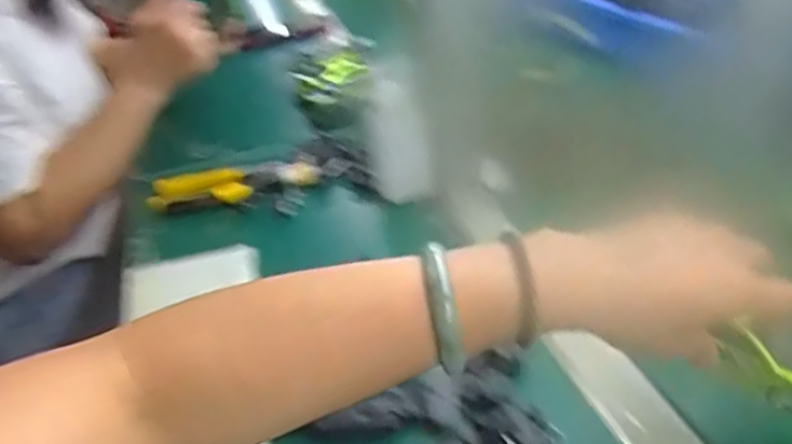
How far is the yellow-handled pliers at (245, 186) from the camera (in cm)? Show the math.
Edge pixels: (147, 198), (322, 178)
Actual size across the view ≈ 18.5 cm
Size in pixels = √((322 - 147)² + (198 - 178)²) = 176 px
Focal length ≈ 740 px
Depth = focal length · actual size / size in pixels = 740 · 18.5 / 176 = 77.8 cm
